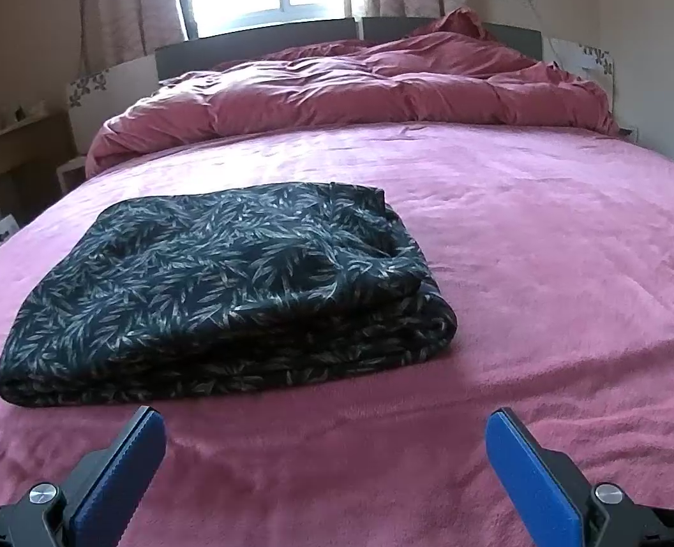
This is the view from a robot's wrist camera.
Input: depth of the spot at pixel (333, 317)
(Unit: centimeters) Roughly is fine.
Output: approximately 21 centimeters
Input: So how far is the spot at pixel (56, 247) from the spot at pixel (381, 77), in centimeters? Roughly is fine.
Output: approximately 99 centimeters
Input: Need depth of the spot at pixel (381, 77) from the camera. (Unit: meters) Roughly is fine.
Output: approximately 1.09 meters
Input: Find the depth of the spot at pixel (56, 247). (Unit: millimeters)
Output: approximately 454 millimeters
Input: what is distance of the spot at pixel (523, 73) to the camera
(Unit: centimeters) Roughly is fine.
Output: approximately 116 centimeters
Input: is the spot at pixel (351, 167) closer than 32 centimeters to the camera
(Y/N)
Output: N
